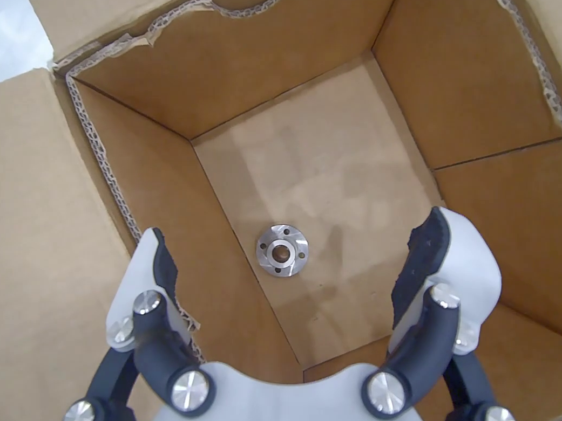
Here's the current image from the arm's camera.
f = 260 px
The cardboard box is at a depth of 16cm.
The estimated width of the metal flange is 6cm.
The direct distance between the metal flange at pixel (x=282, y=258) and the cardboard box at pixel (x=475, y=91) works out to 22cm.
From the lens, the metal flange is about 28cm away.
